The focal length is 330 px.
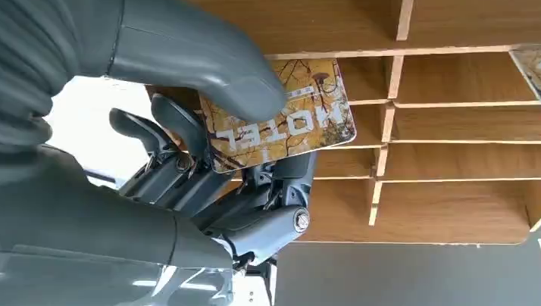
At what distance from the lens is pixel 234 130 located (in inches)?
5.11

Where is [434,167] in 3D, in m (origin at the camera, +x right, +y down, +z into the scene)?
(0.095, 0.008, 0.186)

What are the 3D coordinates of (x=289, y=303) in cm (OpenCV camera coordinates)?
(1.9, 14.8, 32.4)

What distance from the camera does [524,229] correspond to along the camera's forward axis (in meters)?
0.218

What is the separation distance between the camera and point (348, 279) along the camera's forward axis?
1.047 ft

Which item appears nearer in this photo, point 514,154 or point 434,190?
point 514,154

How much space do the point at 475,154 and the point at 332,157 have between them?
8.1 cm

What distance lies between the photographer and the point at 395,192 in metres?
0.239

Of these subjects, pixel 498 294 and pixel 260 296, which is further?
pixel 260 296

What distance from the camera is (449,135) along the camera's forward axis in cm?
16.2

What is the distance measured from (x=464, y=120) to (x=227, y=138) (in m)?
0.120

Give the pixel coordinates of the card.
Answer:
[283,118]

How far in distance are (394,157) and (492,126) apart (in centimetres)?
5.2

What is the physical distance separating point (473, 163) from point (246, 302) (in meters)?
2.167

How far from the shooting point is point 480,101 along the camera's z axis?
141 millimetres

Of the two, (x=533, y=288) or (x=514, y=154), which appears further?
(x=533, y=288)

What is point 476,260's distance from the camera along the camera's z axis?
301mm

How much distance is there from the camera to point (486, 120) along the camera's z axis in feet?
0.528
